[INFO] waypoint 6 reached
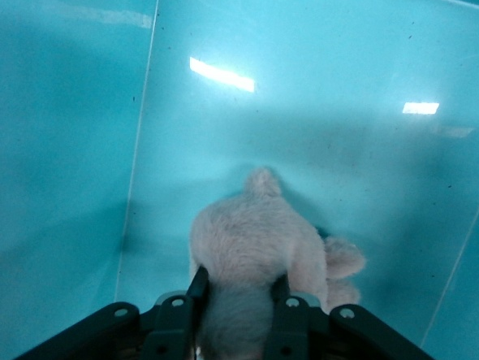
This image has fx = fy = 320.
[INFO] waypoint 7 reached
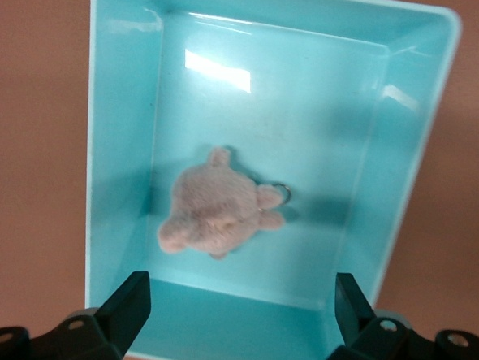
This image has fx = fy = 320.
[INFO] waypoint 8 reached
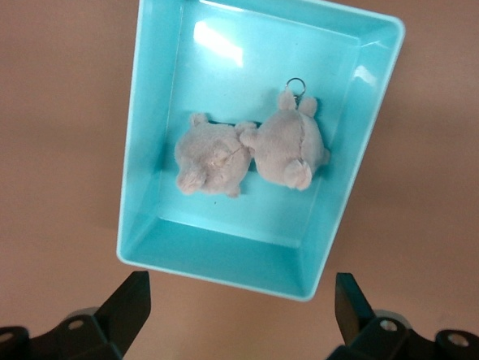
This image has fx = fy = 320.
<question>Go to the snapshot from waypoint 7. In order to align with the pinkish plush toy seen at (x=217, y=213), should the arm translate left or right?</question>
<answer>left</answer>
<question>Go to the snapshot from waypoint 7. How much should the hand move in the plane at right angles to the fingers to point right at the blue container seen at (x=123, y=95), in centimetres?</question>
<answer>10.7 centimeters to the left and 11.7 centimeters up</answer>
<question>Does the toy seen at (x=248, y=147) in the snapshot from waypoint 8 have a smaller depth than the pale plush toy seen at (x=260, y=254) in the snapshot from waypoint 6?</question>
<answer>no</answer>
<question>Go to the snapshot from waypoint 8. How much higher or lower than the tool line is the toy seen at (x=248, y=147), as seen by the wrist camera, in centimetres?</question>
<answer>7.2 centimeters up</answer>
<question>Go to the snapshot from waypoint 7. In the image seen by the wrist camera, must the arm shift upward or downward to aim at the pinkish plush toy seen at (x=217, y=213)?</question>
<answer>up</answer>
